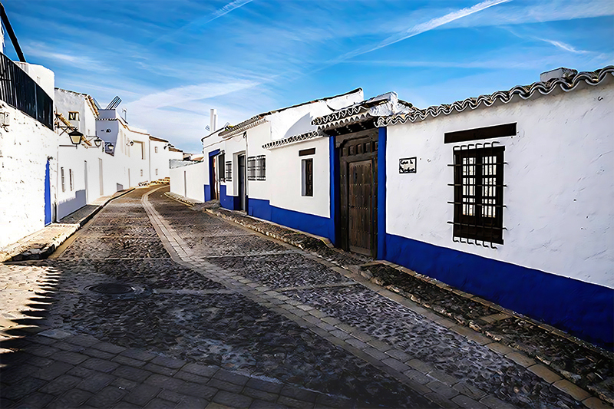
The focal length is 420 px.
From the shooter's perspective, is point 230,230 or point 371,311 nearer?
point 371,311

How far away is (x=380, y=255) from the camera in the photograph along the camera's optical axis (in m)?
8.26

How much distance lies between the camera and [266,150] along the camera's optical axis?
47.7ft

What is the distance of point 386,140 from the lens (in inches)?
315

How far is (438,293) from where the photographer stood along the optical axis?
5.98 meters

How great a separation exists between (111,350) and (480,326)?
3.87m

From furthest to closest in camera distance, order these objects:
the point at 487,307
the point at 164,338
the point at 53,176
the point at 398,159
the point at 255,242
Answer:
1. the point at 53,176
2. the point at 255,242
3. the point at 398,159
4. the point at 487,307
5. the point at 164,338

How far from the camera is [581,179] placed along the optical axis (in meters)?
4.43

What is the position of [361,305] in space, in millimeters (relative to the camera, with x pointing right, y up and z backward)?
(729, -1355, -5703)

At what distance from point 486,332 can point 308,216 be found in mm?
7151

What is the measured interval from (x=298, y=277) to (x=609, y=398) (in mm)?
4644

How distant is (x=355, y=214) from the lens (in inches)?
365

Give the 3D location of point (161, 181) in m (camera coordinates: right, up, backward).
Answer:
(-16.19, 2.56, -47.09)

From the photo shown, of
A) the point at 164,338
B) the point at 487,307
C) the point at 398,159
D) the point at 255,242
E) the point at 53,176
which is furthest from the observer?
the point at 53,176

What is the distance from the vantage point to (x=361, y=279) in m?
7.06

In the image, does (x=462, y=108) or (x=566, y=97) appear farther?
(x=462, y=108)

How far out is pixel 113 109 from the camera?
38469 mm

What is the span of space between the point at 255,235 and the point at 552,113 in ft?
28.1

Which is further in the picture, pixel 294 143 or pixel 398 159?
pixel 294 143

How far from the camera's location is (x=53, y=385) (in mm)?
3289

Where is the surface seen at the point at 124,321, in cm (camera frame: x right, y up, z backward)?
(-208, -133, -483)

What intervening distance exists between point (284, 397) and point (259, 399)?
0.20 metres

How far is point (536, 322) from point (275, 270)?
4269mm
